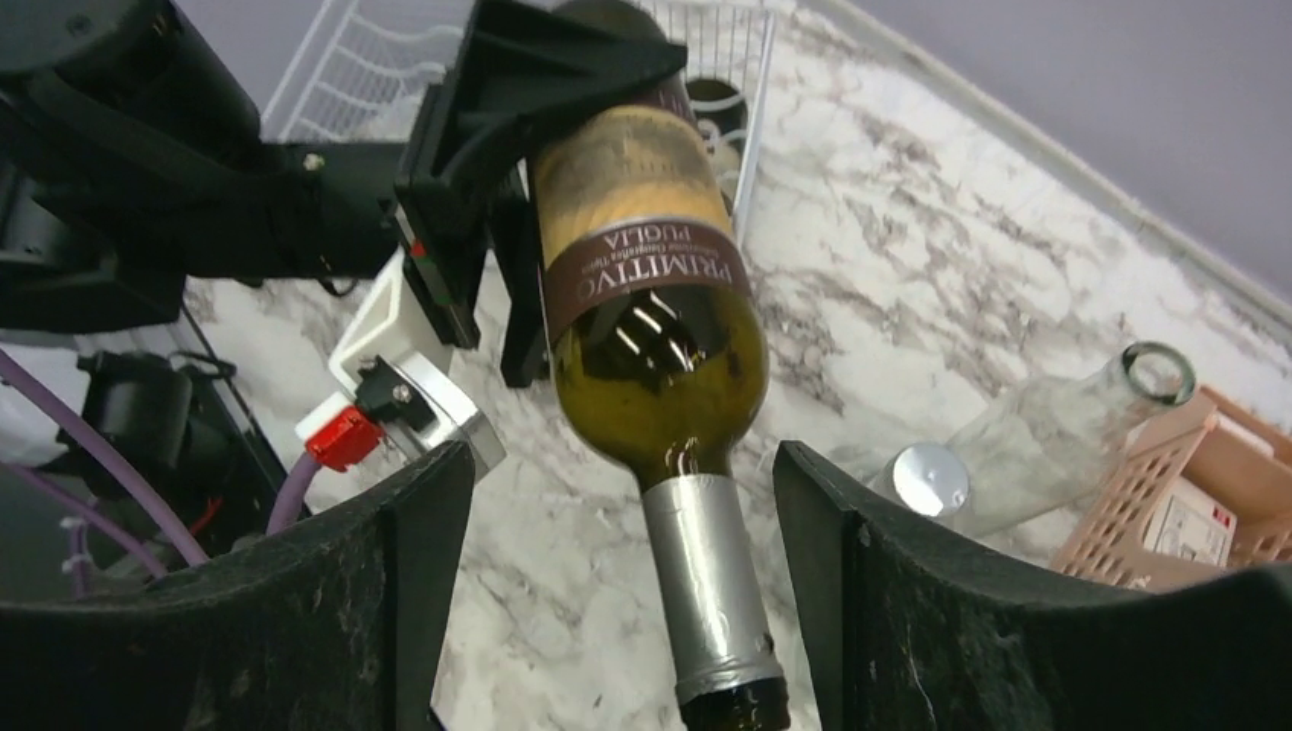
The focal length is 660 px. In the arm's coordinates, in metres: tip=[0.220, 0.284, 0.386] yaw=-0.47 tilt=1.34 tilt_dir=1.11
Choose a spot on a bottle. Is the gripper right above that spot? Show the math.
Bottle: at (657, 341)
Where the gripper would land: (638, 509)
Error right in the picture ≈ 0.006 m
Error up in the picture ≈ 0.047 m
Picture right, in the arm's axes = (cos(yaw), sin(yaw)) = (cos(-0.47), sin(-0.47)) = (0.892, -0.453)
Picture up, in the arm's axes = (-sin(yaw), cos(yaw)) = (0.453, 0.892)
Move = error right × picture right + error up × picture up = 0.006 × (0.892, -0.453) + 0.047 × (0.453, 0.892) = (0.027, 0.039) m
Goal = tip + move = (0.220, 0.284) + (0.027, 0.039) = (0.247, 0.323) m
Length of the move = √(0.027² + 0.039²) = 0.047 m
Lined up (within 0.02 m)? 0.047 ≥ 0.02, so no
